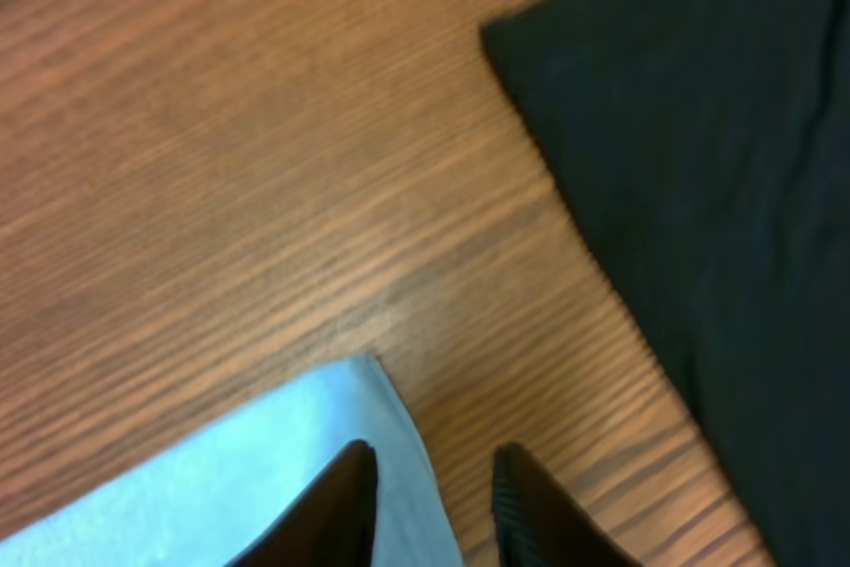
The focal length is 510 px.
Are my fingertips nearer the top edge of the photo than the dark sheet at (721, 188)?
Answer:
No.
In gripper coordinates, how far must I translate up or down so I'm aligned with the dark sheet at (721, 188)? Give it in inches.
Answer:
Go 1.1 inches up.
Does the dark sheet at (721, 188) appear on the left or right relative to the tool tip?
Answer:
Easy: right.
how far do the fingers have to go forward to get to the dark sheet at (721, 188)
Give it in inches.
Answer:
Still 4.1 inches.
